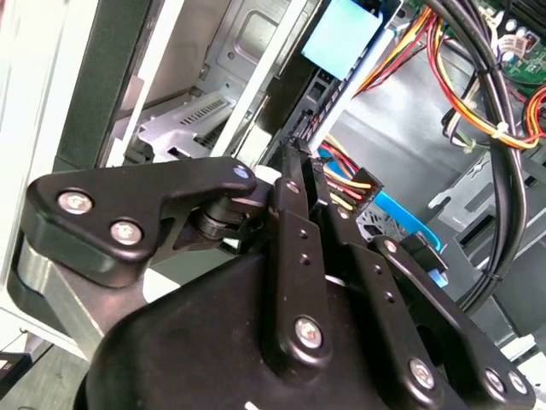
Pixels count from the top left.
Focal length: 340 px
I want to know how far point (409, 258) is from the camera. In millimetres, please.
118 mm

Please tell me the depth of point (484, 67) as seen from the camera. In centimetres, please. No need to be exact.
20 cm

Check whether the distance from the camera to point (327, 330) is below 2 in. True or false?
False

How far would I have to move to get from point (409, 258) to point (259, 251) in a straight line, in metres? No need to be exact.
0.06 m

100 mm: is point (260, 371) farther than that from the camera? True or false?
False

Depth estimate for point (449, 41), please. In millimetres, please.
258 mm

